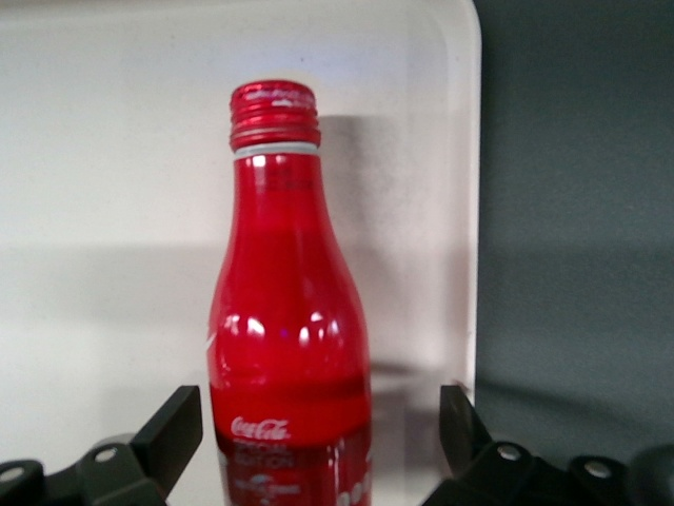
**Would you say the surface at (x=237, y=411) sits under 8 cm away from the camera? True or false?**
False.

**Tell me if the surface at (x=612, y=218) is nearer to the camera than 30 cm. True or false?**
True.

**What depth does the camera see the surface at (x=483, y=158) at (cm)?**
15.6

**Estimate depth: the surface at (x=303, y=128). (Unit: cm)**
12.6

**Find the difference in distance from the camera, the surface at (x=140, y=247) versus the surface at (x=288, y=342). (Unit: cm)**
5.7

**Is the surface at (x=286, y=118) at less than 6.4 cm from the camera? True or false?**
False.

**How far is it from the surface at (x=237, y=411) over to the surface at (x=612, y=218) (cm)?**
14.9

